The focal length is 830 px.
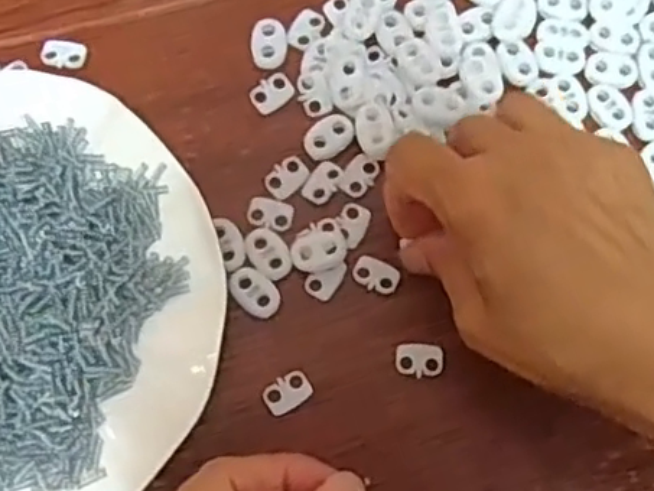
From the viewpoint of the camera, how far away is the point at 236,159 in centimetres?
35.3

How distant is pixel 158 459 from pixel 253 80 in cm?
16.5

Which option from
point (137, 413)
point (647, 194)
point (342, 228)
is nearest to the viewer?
point (647, 194)

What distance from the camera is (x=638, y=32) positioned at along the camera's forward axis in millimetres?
366

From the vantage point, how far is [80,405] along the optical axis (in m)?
0.313

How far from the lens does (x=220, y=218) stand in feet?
1.126

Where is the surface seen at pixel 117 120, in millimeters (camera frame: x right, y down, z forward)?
(-83, -49, 336)

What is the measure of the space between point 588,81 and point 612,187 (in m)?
0.108

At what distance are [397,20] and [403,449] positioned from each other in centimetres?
18.3

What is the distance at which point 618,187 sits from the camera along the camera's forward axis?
0.268 meters

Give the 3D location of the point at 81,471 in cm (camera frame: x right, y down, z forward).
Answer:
(-9.0, 8.3, 30.3)

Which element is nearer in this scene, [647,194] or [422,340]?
[647,194]

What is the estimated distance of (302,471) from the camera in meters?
0.259

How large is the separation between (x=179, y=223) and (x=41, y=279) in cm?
5.8

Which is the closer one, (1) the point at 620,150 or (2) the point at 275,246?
(1) the point at 620,150

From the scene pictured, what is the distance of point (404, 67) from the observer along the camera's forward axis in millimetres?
357

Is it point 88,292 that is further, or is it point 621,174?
point 88,292

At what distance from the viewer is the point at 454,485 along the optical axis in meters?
0.322

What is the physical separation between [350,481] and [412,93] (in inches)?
6.80

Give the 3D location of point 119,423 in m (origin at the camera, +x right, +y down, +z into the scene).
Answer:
(-0.078, 0.067, 0.311)

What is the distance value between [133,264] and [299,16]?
13.2cm

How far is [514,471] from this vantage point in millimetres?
324

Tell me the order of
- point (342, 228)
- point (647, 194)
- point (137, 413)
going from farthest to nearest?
point (342, 228), point (137, 413), point (647, 194)
